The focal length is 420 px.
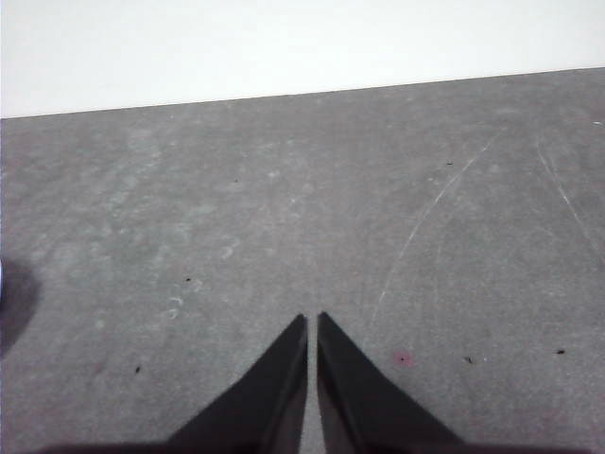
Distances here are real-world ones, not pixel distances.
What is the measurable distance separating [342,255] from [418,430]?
0.880 ft

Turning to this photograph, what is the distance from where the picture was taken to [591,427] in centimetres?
20.8

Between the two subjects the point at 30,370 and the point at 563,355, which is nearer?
the point at 563,355

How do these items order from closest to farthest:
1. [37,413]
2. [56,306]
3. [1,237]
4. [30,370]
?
[37,413], [30,370], [56,306], [1,237]

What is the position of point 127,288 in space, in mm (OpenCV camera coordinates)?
(-138, 48, 322)

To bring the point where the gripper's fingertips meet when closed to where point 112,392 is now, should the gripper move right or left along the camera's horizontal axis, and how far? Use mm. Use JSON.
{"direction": "left", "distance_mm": 115}

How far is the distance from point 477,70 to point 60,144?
2.066 feet

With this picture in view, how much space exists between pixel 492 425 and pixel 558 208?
0.226 meters

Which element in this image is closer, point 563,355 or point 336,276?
point 563,355

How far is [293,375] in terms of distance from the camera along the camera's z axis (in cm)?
9.0

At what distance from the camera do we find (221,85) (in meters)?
0.682

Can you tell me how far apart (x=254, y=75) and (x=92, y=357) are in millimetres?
518

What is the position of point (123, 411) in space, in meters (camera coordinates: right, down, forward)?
(-0.103, 0.103, 0.236)

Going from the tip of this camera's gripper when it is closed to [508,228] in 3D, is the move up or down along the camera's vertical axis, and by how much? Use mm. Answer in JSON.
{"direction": "up", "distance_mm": 28}

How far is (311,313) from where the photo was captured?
28.7 cm

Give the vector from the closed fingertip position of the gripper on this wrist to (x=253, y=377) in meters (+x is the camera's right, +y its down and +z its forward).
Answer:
(-0.012, 0.001, -0.037)

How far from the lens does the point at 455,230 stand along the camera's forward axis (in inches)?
13.85

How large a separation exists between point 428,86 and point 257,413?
678mm

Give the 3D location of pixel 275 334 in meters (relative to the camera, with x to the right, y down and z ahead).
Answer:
(-0.022, 0.070, 0.274)

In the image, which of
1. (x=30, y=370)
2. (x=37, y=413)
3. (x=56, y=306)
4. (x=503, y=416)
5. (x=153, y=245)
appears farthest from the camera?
(x=153, y=245)

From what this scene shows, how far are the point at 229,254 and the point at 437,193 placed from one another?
0.202m

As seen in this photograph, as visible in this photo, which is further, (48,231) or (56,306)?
(48,231)

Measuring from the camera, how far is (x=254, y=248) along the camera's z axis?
0.354 metres

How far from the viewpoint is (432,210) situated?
1.245 feet

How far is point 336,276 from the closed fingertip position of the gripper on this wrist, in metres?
0.194

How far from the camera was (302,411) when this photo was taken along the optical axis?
10.7 cm

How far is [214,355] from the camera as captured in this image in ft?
0.866
